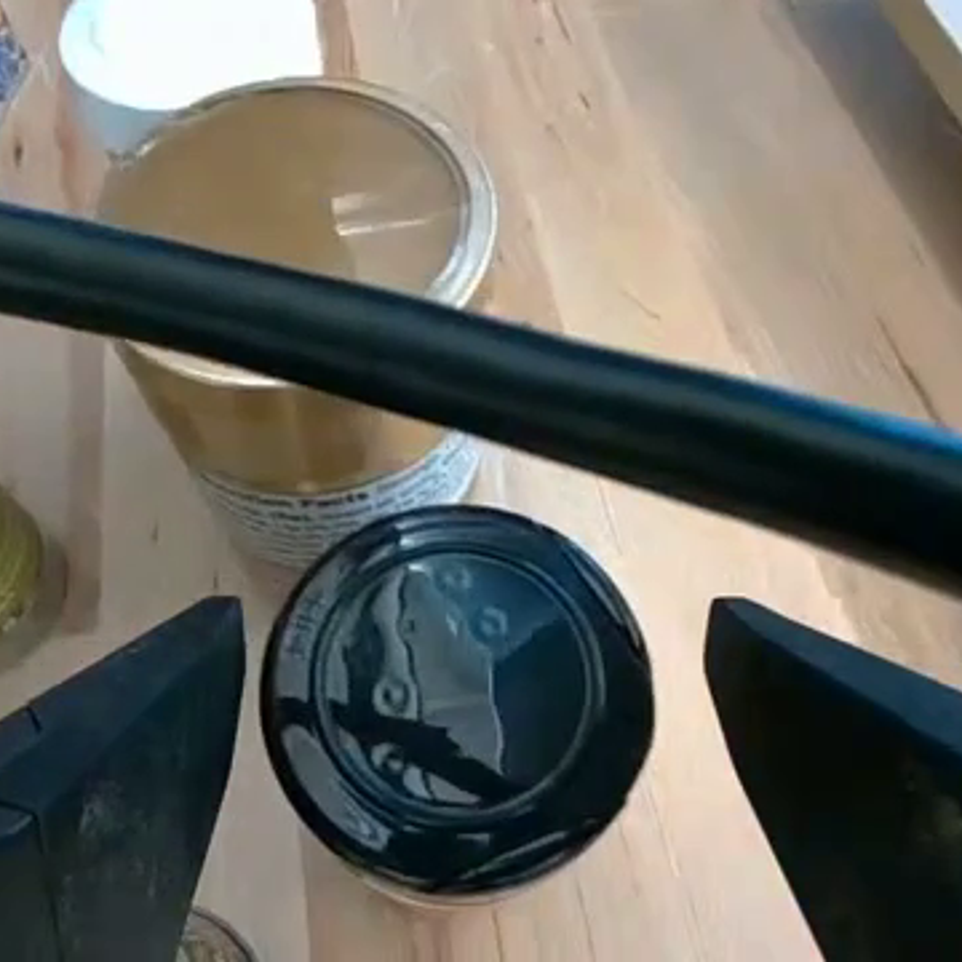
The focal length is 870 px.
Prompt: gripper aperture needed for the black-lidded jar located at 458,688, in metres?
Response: About 0.043 metres.

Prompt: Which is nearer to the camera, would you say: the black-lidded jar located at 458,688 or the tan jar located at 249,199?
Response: The black-lidded jar.

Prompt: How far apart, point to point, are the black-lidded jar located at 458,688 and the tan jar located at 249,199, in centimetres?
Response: About 7.5 centimetres.

